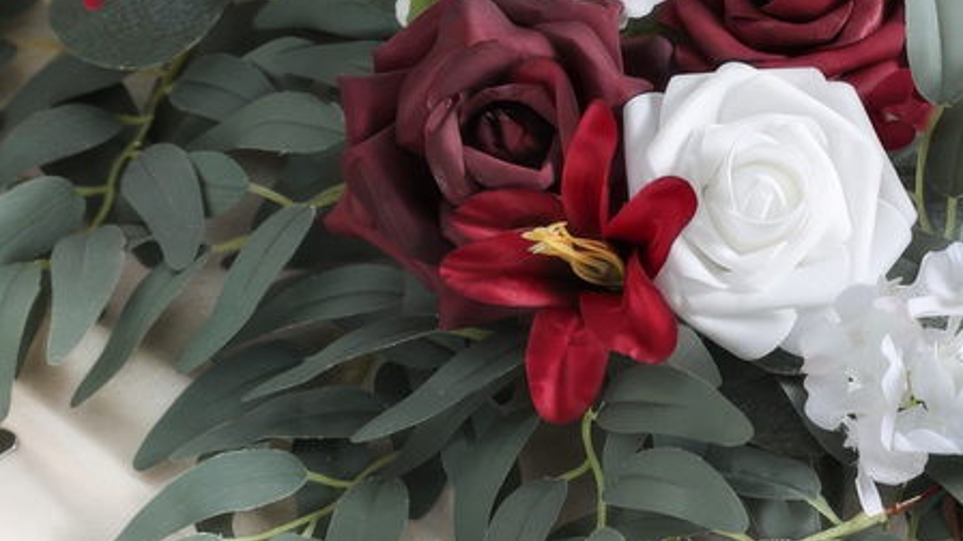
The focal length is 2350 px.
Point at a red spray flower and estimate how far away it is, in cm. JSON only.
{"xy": [575, 267], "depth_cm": 58.7}
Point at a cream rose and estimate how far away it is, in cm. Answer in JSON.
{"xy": [768, 198], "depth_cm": 57.7}
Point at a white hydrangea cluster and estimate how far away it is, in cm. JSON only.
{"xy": [936, 363], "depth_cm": 55.8}
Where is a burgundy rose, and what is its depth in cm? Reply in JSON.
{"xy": [473, 114], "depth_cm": 59.6}
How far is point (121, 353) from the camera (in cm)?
70.3
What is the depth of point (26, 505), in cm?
68.6
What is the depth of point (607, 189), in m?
0.588
